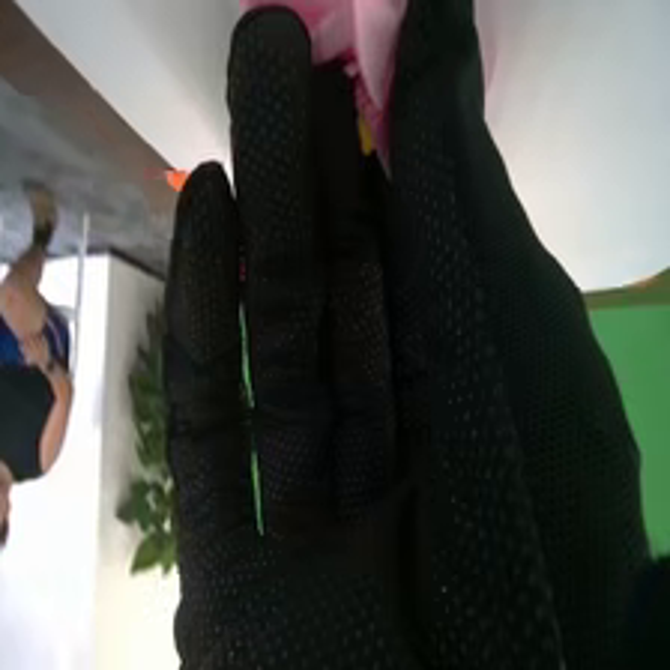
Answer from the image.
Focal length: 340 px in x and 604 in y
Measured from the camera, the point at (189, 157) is 0.14 m away.
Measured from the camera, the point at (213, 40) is 0.10 m away.
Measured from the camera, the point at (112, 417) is 2.49 m away.
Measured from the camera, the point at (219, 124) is 0.13 m away.
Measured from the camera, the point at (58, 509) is 2.39 m away.
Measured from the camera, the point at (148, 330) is 2.78 m away.
